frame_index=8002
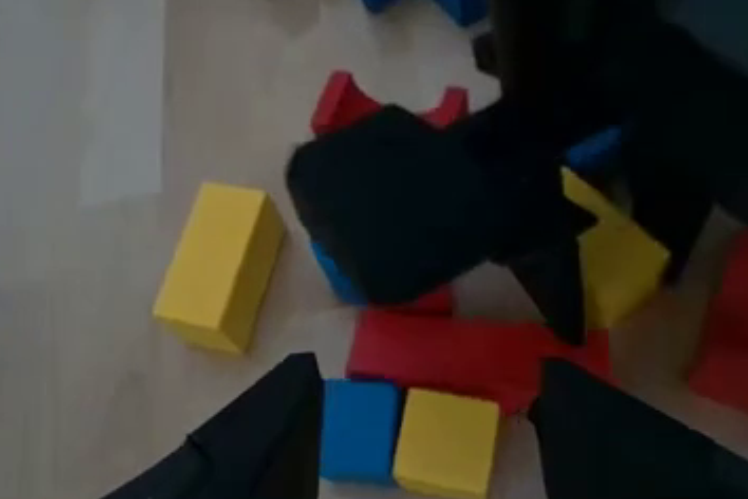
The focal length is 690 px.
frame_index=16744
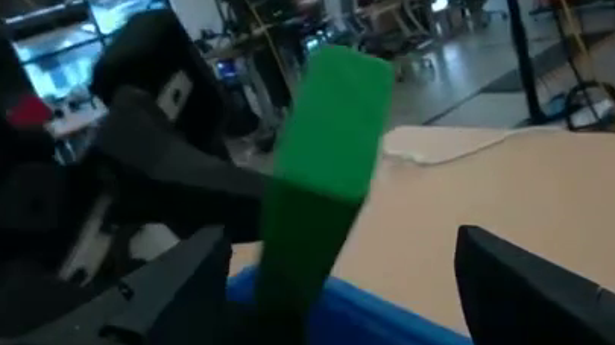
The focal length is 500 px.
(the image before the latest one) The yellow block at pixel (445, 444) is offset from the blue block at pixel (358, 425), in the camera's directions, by 1.1 in right, 0.2 in down and 0.3 in back.
